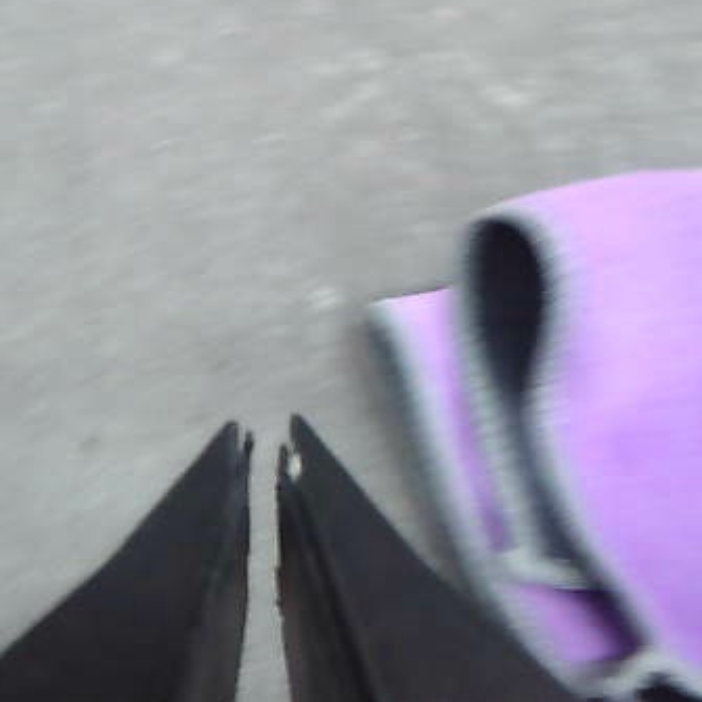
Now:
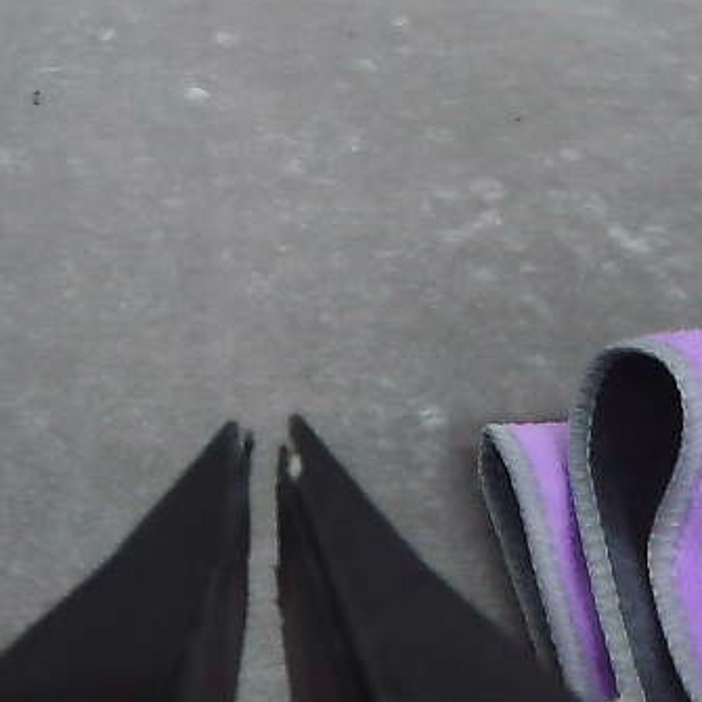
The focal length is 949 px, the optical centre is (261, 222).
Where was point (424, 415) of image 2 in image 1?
[317, 297]
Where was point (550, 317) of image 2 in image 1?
[434, 183]
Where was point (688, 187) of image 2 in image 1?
[562, 35]
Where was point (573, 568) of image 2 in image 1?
[464, 430]
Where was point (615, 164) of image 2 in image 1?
[491, 18]
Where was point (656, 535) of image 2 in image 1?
[539, 388]
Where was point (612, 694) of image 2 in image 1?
[511, 545]
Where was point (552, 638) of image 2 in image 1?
[450, 498]
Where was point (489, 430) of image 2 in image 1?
[376, 307]
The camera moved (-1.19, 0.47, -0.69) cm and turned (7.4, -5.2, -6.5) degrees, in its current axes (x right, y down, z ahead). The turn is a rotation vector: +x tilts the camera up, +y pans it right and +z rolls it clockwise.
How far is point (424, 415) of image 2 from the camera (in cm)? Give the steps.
In image 1: (317, 297)
Lens distortion: small
With the camera's turn undone = (317, 297) rotated by (-7.4, 5.2, 6.5) degrees = (390, 434)
Shift in x = 390 − 424 = -34 px
Pixels from centre = 390 − 261 = 129 px
Depth = (focal length × move right − pixels from centre × move ahead) ÷ shift = (949 × (-1.19) − 129 × (-0.69)) ÷ (-34) = (-1129.31 − (-89.01)) ÷ (-34) = -1040.3 ÷ (-34) = 30.6 cm
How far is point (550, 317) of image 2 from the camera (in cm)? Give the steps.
In image 1: (434, 183)
Lens distortion: small
With the camera's turn undone = (434, 183) rotated by (-7.4, 5.2, 6.5) degrees = (522, 331)
Shift in x = 522 − 550 = -28 px
Pixels from centre = 522 − 261 = 261 px
Depth = (focal length × move right − pixels from centre × move ahead) ÷ shift = (949 × (-1.19) − 261 × (-0.69)) ÷ (-28) = (-1129.31 − (-180.09)) ÷ (-28) = -949.22 ÷ (-28) = 33.9 cm
